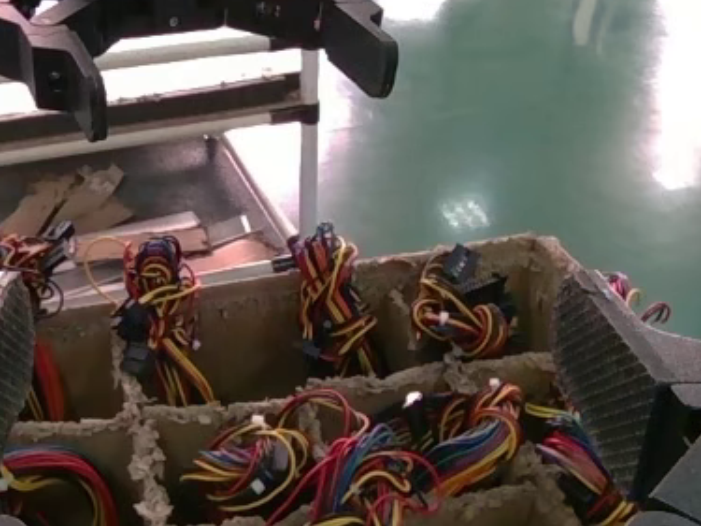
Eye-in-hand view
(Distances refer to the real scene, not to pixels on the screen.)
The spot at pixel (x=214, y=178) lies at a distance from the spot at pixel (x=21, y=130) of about 63 cm.
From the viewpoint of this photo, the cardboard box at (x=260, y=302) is 51 cm away.
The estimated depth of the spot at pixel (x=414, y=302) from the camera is 53 cm.
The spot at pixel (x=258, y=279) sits 51 cm from the camera.
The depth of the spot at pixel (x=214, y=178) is 170 cm.
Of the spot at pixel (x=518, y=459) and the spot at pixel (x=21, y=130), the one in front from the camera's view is the spot at pixel (x=518, y=459).
